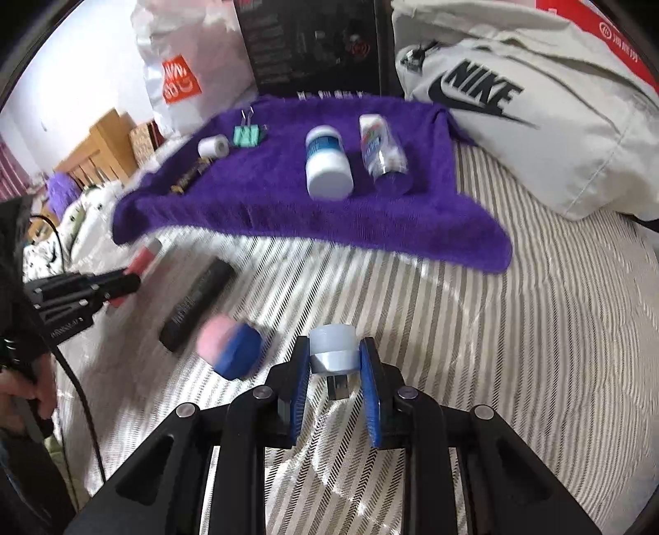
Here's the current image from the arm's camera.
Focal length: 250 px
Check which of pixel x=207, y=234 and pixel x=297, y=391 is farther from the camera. Pixel x=207, y=234.
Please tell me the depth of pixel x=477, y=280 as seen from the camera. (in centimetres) Roughly 15.4cm from the viewpoint.
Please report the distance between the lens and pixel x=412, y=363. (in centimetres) The camera is 13.5cm from pixel x=412, y=363.
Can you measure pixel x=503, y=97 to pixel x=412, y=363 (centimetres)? Best guess: 24.8cm.
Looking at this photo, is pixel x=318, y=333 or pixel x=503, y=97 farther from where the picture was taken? It would be pixel x=503, y=97.
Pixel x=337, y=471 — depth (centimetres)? About 10.7cm from the camera.
